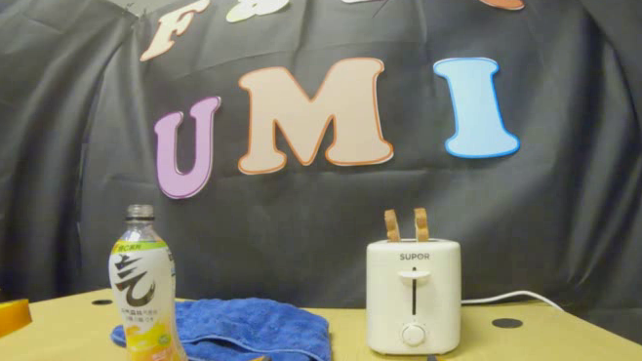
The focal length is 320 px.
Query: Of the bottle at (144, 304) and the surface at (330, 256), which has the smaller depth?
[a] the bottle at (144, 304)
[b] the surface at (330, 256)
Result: [a]
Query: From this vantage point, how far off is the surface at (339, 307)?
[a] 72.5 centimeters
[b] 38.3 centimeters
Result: [a]
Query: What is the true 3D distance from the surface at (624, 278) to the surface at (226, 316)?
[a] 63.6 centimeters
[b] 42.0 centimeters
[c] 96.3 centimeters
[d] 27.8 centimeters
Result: [c]
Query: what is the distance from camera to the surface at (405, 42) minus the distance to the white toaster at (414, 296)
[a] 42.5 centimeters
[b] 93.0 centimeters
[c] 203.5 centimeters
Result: [a]
